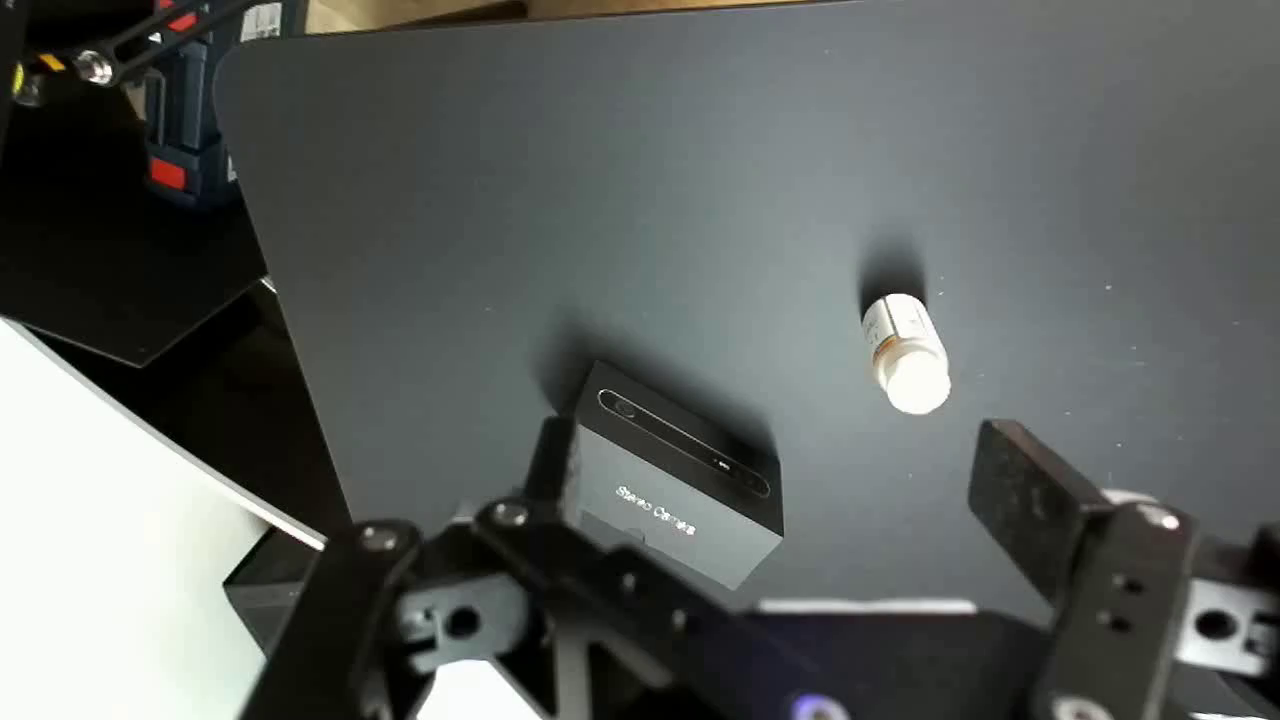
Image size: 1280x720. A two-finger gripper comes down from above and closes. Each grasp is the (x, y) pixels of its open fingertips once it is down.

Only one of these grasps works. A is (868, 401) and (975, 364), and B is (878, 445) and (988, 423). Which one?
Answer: A

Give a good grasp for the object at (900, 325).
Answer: [[861, 377], [959, 348]]

